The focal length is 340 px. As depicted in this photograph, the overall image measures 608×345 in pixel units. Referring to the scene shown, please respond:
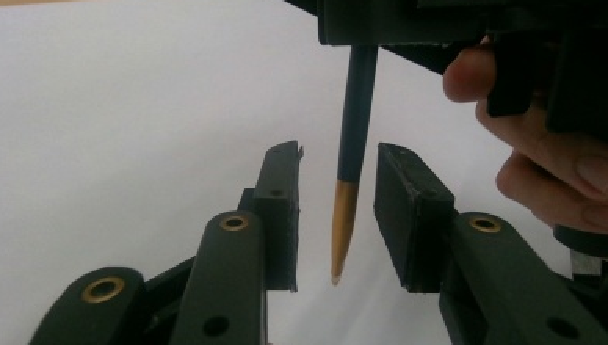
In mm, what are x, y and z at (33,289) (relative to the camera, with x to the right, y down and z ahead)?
(-113, 49, 142)

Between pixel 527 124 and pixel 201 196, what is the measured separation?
167 mm

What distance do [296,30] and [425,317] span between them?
376mm

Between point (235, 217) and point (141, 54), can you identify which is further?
point (141, 54)

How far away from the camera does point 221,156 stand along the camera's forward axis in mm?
233

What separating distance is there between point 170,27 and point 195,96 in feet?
0.432

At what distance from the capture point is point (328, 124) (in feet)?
0.975

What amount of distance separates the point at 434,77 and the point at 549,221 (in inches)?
13.34

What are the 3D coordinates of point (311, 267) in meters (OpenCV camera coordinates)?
(0.004, 0.052, 0.187)

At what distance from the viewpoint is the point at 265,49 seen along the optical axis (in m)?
0.375

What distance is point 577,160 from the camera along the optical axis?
0.115m

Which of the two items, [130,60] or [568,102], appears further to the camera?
[130,60]

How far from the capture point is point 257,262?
0.061m

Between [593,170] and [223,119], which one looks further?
[223,119]

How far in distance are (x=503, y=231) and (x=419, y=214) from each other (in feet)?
0.055

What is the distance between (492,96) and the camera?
12.6 centimetres

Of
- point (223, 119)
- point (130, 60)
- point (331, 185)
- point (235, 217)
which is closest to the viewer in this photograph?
point (235, 217)

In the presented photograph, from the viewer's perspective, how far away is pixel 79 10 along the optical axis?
0.334m

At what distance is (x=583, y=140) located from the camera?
0.376 ft

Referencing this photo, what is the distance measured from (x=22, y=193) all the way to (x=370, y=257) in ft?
0.623

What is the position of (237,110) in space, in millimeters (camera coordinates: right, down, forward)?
(-54, -51, 278)

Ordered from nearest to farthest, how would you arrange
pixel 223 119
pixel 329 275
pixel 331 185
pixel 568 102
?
pixel 568 102 → pixel 329 275 → pixel 331 185 → pixel 223 119

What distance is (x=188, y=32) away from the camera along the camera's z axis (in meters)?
0.359
